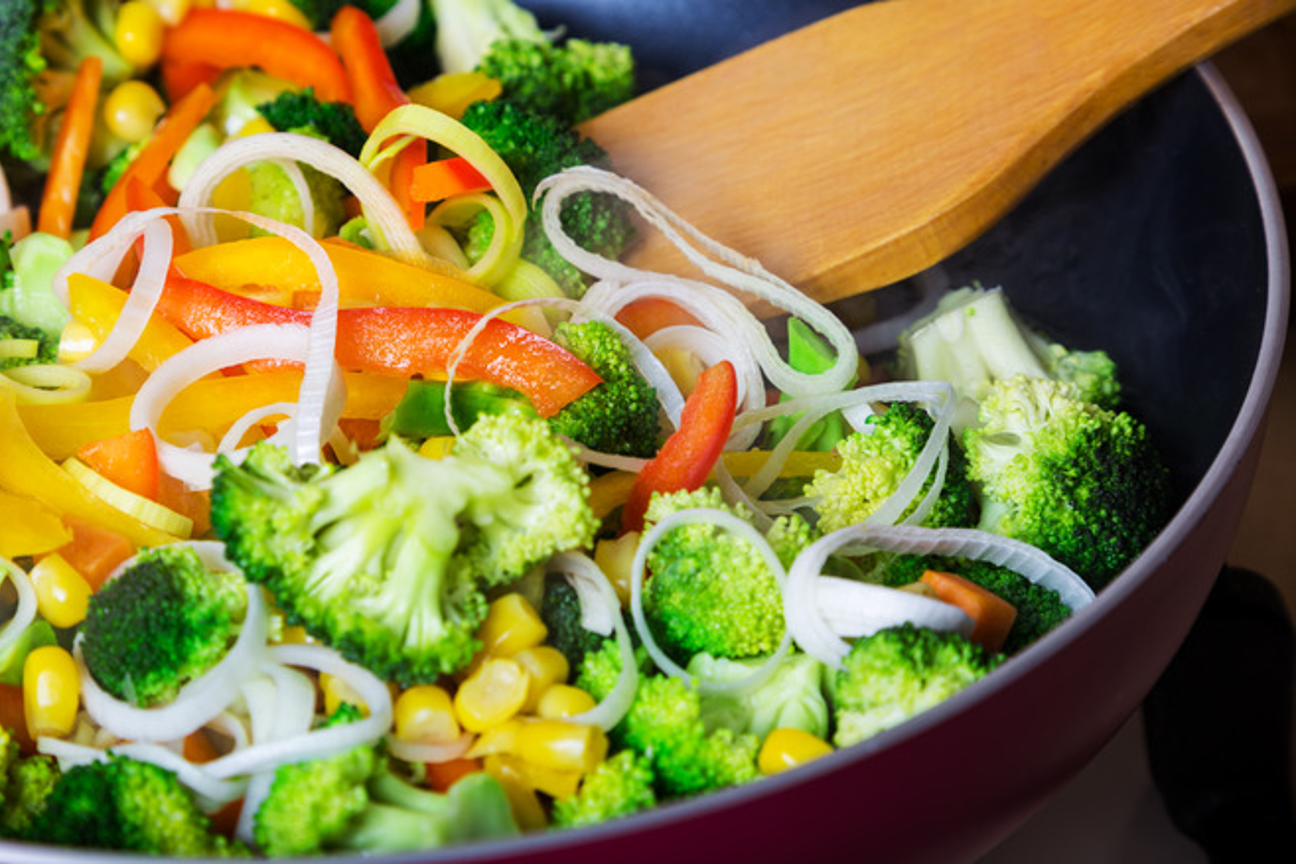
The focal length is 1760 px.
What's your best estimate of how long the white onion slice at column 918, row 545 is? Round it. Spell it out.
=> four centimetres
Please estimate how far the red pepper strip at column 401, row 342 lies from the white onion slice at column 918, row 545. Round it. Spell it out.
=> eight centimetres
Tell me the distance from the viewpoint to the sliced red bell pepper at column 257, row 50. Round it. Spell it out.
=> thirty-one centimetres
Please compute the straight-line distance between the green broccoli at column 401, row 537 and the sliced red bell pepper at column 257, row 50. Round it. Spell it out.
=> thirteen centimetres
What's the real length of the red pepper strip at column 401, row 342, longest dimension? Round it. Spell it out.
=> six centimetres
